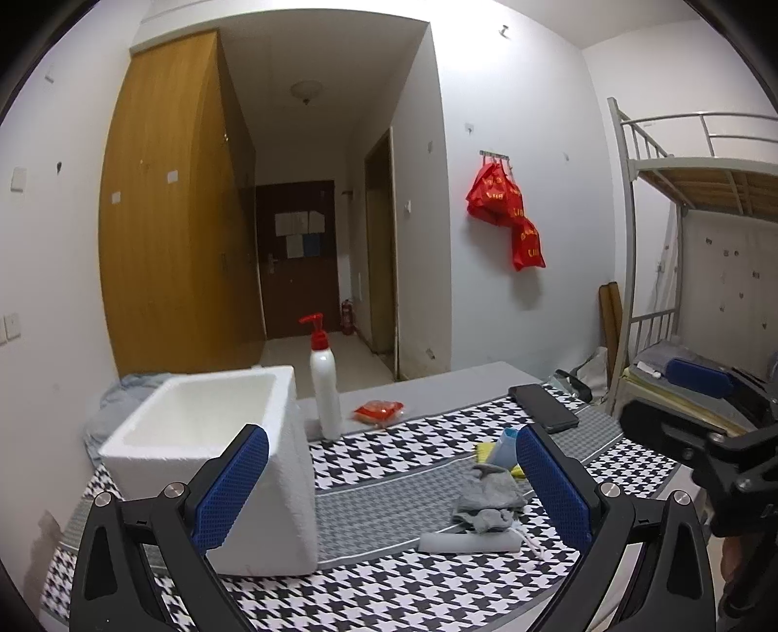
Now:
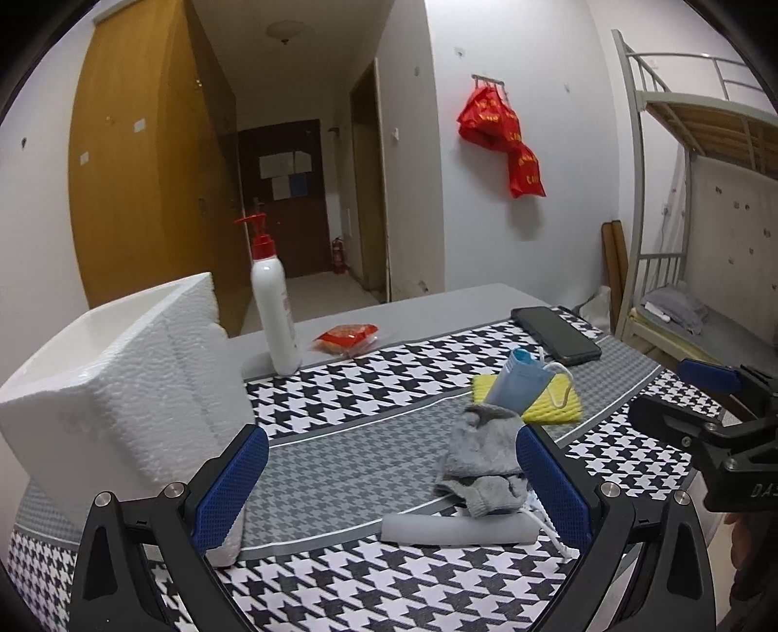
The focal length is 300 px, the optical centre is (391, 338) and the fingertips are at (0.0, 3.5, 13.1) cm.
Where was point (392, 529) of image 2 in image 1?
[426, 543]
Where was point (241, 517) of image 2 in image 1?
[316, 540]
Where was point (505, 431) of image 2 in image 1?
[499, 481]
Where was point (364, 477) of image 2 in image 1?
[403, 513]
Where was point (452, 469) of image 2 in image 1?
[464, 505]
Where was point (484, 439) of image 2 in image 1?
[485, 486]
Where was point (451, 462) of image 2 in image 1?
[463, 500]
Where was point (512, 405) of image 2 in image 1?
[504, 464]
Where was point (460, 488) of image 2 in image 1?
[469, 517]
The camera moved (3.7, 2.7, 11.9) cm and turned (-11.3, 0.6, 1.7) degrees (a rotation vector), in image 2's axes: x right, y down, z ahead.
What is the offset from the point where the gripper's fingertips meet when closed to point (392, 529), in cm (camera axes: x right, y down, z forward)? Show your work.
In image 1: (426, 543)
Lens distortion: too large to triangulate
Depth ≈ 16.7 cm
Right of the camera ≈ 0.1 cm
Down from the camera ≈ 12.5 cm
From the fingertips = (right, down, depth) - fingertips = (0.1, 12.5, 16.7) - (0.0, 3.5, 13.1) = (0.1, 9.0, 3.6) cm
Between the fingers? no
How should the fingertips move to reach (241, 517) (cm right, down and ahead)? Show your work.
In image 1: (316, 540)
Lens distortion: too large to triangulate
Depth ≈ 17.8 cm
Right of the camera ≈ -11.4 cm
Down from the camera ≈ 13.6 cm
From the fingertips = (right, down, depth) - fingertips = (-11.4, 13.6, 17.8) - (0.0, 3.5, 13.1) = (-11.4, 10.1, 4.7) cm
Between the fingers? no
